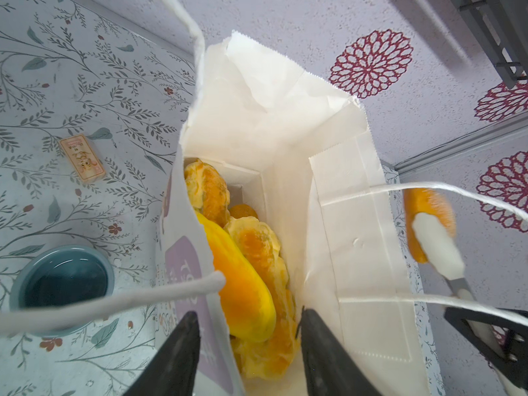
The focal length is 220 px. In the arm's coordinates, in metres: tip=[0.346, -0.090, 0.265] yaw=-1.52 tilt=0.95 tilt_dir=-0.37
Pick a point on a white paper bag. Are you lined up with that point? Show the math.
White paper bag: pixel (275, 127)
Going straight down, the gripper lands at: (154, 300)
Offset right in the picture ~ 0.049 m
Offset up in the picture ~ 0.141 m
Picture right, in the arm's axes = (cos(yaw), sin(yaw)) = (cos(-1.52), sin(-1.52)) = (0.051, -0.999)
Picture up, in the arm's axes = (-sin(yaw), cos(yaw)) = (0.999, 0.051)
Move = offset right * picture right + offset up * picture up = 0.049 * (0.051, -0.999) + 0.141 * (0.999, 0.051) = (0.143, -0.042) m
New position = tip + move = (0.346, -0.090) + (0.143, -0.042) = (0.489, -0.132) m
Distance to move = sqrt(0.143**2 + (-0.042)**2) = 0.149 m
Lined up (within 0.02 m)? 0.149 >= 0.02, so no
